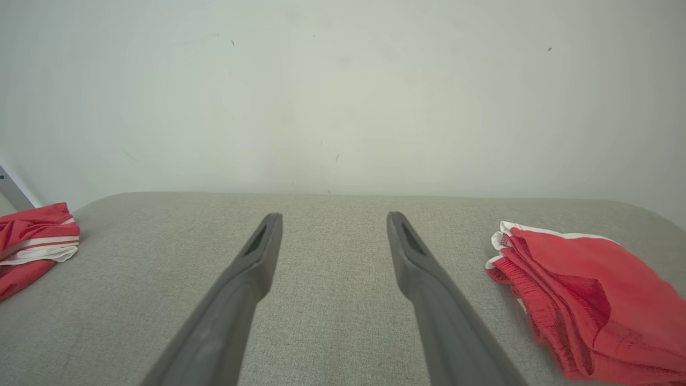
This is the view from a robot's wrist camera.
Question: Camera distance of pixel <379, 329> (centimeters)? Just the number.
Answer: 23.0

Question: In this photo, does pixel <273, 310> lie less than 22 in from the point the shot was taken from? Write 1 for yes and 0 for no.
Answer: 1

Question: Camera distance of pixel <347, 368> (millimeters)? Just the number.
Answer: 206

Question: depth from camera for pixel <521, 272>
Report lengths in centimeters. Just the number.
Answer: 22.7

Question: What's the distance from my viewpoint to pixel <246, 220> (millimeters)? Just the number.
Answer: 382

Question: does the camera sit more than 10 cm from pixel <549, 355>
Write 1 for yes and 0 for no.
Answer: 1

